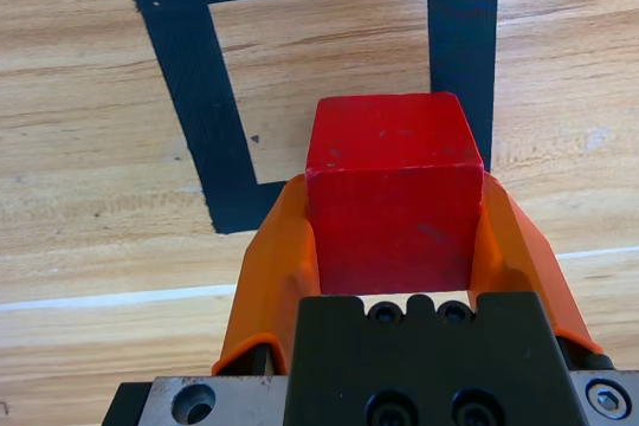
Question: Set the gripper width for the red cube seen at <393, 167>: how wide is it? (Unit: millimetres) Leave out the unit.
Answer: 39

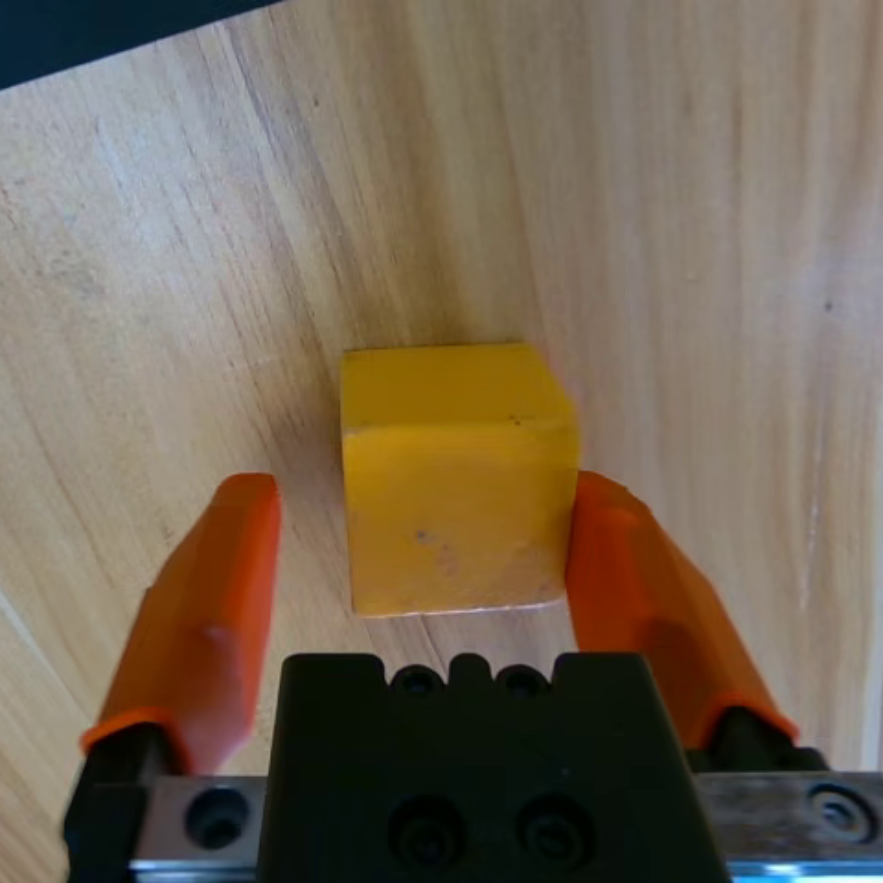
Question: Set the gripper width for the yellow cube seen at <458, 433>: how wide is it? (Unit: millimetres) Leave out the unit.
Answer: 39

